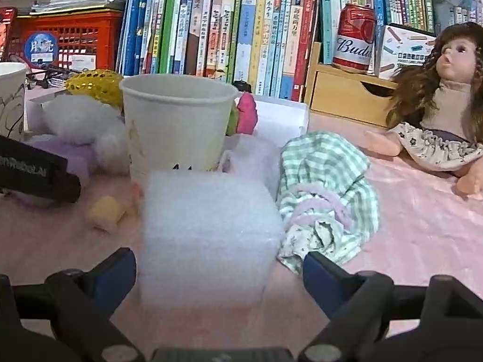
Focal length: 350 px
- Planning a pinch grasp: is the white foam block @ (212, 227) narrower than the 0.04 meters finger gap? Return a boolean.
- false
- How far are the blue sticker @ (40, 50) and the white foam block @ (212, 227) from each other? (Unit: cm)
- 70.5 centimeters
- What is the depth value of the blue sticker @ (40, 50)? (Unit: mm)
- 657 millimeters
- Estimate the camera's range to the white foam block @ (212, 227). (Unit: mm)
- 146 millimeters
